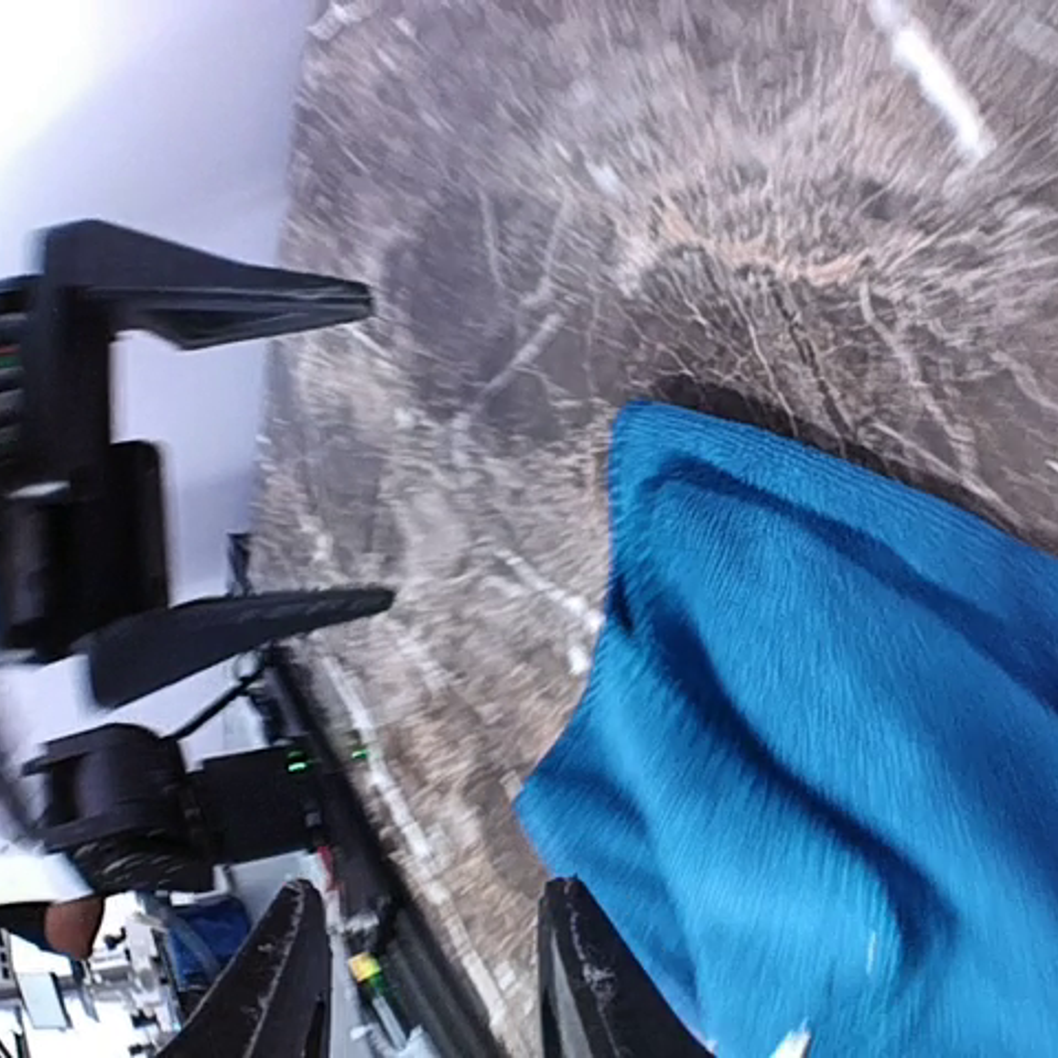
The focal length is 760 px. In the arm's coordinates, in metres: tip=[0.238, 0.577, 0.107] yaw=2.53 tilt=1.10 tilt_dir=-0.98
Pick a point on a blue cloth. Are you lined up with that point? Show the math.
Blue cloth: pixel (843, 783)
Spot straight below the gripper: (744, 794)
Gap right in the picture ≈ 0.017 m
Gap up in the picture ≈ 0.006 m
Picture right, in the arm's axes = (cos(yaw), sin(yaw)) = (cos(2.53), sin(2.53)) = (-0.819, 0.574)
Picture up, in the arm's axes = (-sin(yaw), cos(yaw)) = (-0.574, -0.819)
Move = gap right · picture right + gap up · picture up = 0.017 · (-0.819, 0.574) + 0.006 · (-0.574, -0.819) = (-0.017, 0.005) m
Goal = tip + move = (0.238, 0.577) + (-0.017, 0.005) = (0.221, 0.582) m
Distance to move = √((-0.017)² + 0.005²) = 0.018 m
Lined up (within 0.02 m)? 0.018 < 0.02, so yes
